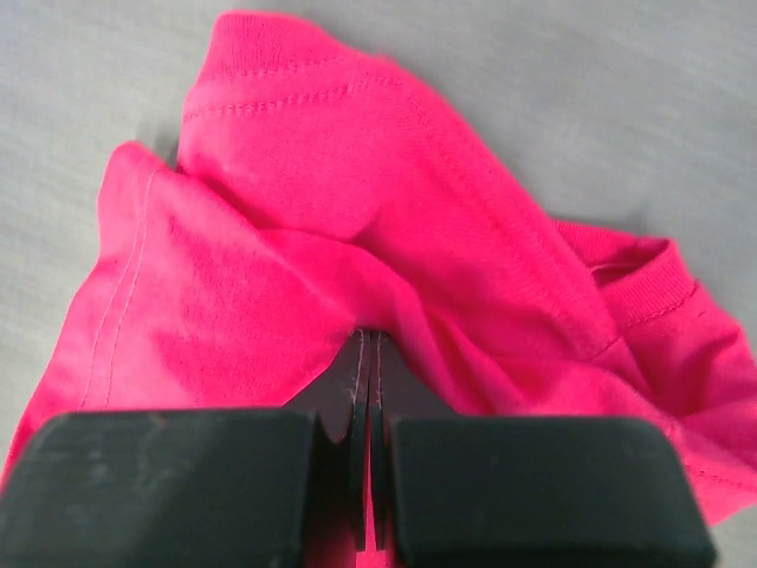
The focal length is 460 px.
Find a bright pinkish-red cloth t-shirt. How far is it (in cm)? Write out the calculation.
Position in the image: (332, 204)
Opposite edges: (101, 237), (700, 285)
Size in pixels = √((700 − 101)² + (285 − 237)²) = 601 px
Real size ≈ 18.3 cm
Depth = focal length × real size / size in pixels = 460 × 18.3 / 601 = 14.0 cm
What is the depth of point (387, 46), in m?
0.14
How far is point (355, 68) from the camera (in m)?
0.13
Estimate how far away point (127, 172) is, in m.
0.14
